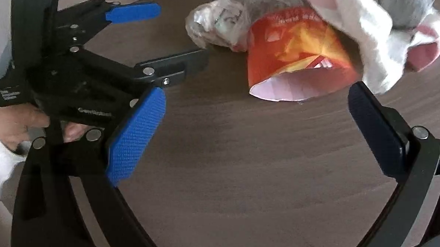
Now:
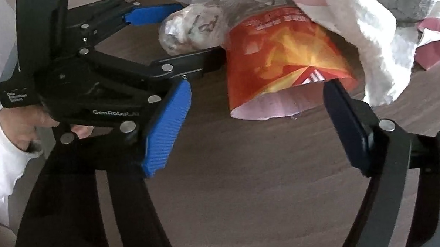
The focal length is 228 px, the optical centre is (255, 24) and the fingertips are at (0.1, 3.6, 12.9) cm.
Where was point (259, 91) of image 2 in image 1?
[278, 70]
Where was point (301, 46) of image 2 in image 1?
[314, 39]
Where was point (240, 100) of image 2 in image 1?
[260, 78]
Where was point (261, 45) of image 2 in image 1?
[282, 35]
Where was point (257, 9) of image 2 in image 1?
[277, 7]
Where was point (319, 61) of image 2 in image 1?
[328, 52]
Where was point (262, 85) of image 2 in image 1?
[281, 66]
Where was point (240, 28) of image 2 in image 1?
[264, 21]
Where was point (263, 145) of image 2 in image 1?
[271, 123]
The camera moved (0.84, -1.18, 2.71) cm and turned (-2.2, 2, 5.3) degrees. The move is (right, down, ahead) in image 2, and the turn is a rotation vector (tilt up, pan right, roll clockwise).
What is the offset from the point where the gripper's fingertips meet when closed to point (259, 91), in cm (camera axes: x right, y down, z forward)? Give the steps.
In image 1: (278, 70)
Lens distortion: small
Without the rotation = (278, 70) rotated by (2.2, -2, -5.3) degrees = (274, 59)
Shift in y = 59 - 91 = -32 px
Pixels from centre = 59 - 24 = 35 px
Depth = (focal length * move down - pixels from centre * move ahead) / shift = (228 * (-1.18) - 35 * 2.71) / (-32) = (-269.04 - 94.85) / (-32) = -363.89 / (-32) = 11.4 cm
Right of the camera = (x - centre x) * depth / focal length = (259 - 255) * 11.4 / 228 = 0.2 cm
Down from the camera = (y - centre y) * depth / focal length = (91 - 24) * 11.4 / 228 = 3.4 cm
Offset = (right, down, depth) - fingertips = (0.2, 3.4, 11.4) - (0.1, 3.6, 12.9) = (0.1, -0.2, -1.5) cm
Between the fingers? yes
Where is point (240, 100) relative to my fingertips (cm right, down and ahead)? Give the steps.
In image 1: (260, 78)
Lens distortion: too large to triangulate
Depth: about 11.6 cm
Right of the camera: about -0.8 cm
Down from the camera: about 4.1 cm
Offset = (right, down, depth) - fingertips = (-0.8, 4.1, 11.6) - (0.1, 3.6, 12.9) = (-0.9, 0.5, -1.3) cm
Between the fingers? yes
